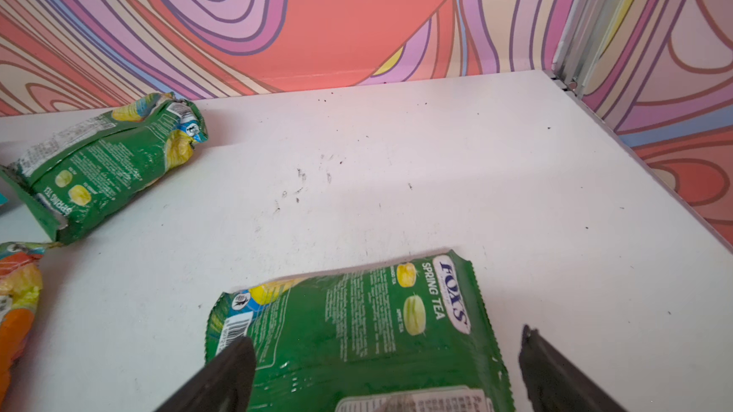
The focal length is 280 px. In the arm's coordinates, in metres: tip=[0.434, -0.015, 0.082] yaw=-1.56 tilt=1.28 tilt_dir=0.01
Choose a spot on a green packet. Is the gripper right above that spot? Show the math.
Green packet: pixel (344, 322)
Going straight down, the gripper lands at: (388, 384)
Error right in the picture ≈ -0.023 m
Error up in the picture ≈ 0.027 m
Picture right, in the arm's axes = (cos(yaw), sin(yaw)) = (cos(-1.56), sin(-1.56)) = (0.011, -1.000)
Picture up, in the arm's axes = (-sin(yaw), cos(yaw)) = (1.000, 0.011)
Move = error right * picture right + error up * picture up = -0.023 * (0.011, -1.000) + 0.027 * (1.000, 0.011) = (0.027, 0.023) m
Goal = tip + move = (0.434, -0.015) + (0.027, 0.023) = (0.461, 0.008) m
Length of the move = sqrt(0.027^2 + 0.023^2) = 0.035 m
Lined up (within 0.02 m)? 0.035 >= 0.02, so no
